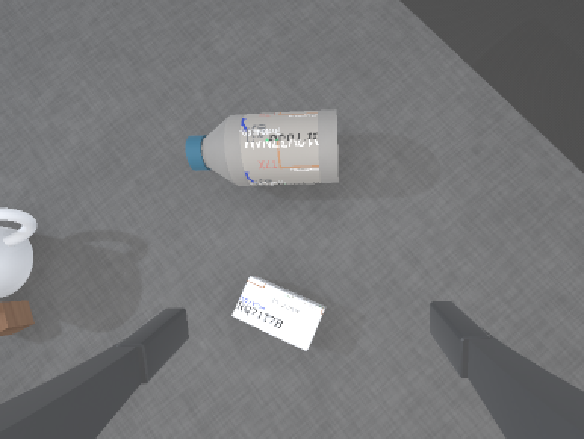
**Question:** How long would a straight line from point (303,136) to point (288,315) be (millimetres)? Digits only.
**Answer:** 143

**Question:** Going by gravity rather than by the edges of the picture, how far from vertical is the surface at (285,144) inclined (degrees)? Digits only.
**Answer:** 73

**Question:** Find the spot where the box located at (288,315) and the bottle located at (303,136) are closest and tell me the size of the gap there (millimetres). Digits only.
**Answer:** 78

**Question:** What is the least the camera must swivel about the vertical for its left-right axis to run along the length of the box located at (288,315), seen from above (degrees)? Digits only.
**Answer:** 24

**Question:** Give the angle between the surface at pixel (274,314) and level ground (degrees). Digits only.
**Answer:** 0

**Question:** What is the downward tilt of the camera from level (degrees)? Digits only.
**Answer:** 76

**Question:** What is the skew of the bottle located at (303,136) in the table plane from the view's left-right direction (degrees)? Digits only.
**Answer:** 0

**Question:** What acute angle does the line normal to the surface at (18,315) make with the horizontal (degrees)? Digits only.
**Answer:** 0

